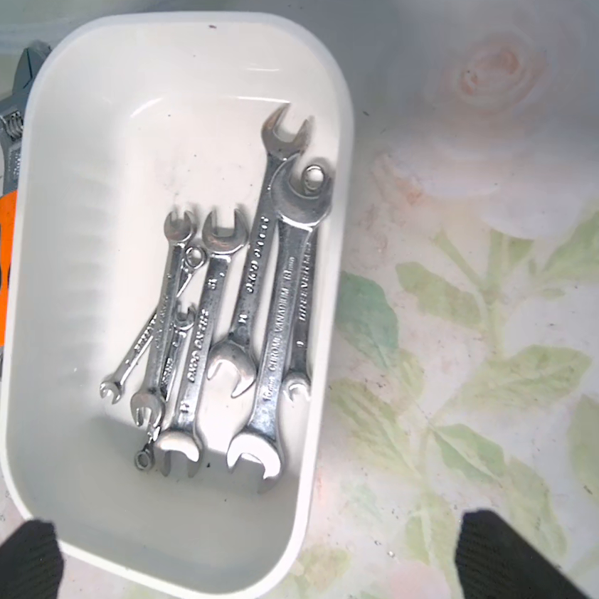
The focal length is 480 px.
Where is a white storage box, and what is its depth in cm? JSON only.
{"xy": [148, 70], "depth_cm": 27.0}
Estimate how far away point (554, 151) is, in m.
0.230
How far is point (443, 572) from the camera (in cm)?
24.6
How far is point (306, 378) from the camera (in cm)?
26.2
